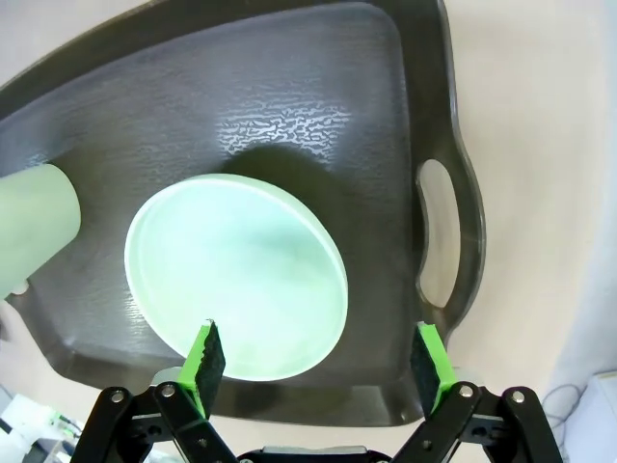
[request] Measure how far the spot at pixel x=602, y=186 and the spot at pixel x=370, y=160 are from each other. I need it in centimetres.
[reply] Best guess: 15.1 cm.
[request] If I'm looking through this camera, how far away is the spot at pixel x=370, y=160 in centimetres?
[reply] Approximately 18.0 cm.
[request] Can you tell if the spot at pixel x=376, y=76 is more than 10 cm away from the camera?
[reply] yes
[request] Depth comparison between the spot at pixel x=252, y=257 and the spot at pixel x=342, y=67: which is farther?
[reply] The spot at pixel x=252, y=257 is the more distant one.
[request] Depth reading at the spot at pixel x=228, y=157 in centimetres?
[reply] Approximately 18.9 cm.
